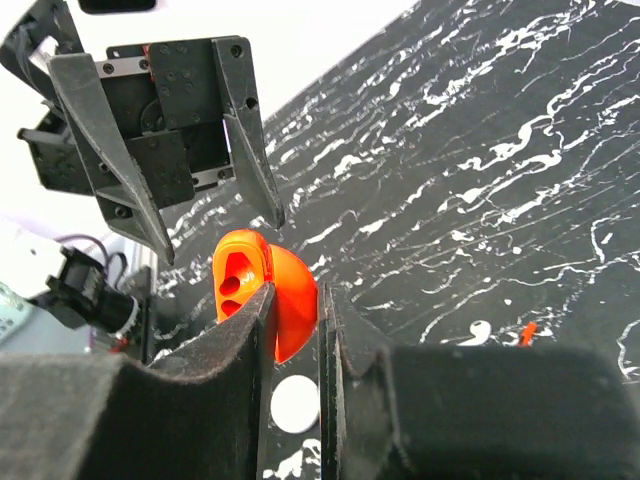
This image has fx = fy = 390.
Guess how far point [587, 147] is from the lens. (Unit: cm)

Point [587, 147] sits 35.4 cm from the camera.

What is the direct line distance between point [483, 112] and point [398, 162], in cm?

The straight-line distance between point [483, 112] and point [398, 162] is 10.9 cm.

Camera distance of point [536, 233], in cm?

Along the camera's viewing axis, point [536, 233] is 33.7 cm out.

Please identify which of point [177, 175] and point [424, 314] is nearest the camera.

In the depth comparison of point [177, 175] and point [424, 314], the closer one is point [177, 175].

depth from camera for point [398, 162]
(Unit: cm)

Point [398, 162] appears at a camera distance of 47.7 cm.

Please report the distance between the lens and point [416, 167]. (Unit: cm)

The image puts point [416, 167] at a depth of 45.6 cm.

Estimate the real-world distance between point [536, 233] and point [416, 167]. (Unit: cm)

The 3D distance between point [536, 233] and point [416, 167] comes to 16.2 cm.

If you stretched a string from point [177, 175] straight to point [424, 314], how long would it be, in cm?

Taking depth into account, point [177, 175] and point [424, 314] are 23.7 cm apart.

